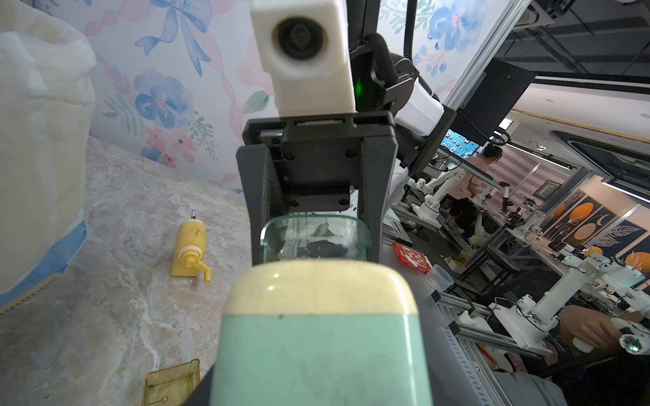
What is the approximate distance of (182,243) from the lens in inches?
15.20

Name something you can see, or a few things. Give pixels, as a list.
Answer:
- tray [317,222]

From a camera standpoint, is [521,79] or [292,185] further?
[521,79]

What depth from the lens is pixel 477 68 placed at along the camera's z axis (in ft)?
2.007

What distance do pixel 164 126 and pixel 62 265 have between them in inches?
18.60

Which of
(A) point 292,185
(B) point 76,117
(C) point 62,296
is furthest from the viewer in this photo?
(C) point 62,296

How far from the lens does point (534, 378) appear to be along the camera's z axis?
0.790 metres

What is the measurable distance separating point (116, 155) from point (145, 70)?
215 mm

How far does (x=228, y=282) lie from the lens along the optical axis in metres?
0.457

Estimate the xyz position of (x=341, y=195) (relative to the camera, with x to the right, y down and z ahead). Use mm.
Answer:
(16, -8, 176)

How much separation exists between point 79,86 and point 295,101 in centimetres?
23.7

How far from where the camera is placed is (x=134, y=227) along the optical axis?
450mm

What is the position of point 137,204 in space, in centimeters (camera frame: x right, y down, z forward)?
(-39.8, -0.3, 49.6)

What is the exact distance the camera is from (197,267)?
394 mm

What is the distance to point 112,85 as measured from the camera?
588mm

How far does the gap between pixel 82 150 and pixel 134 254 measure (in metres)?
0.212

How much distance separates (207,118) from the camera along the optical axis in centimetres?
64.1

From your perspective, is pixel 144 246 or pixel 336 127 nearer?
pixel 336 127
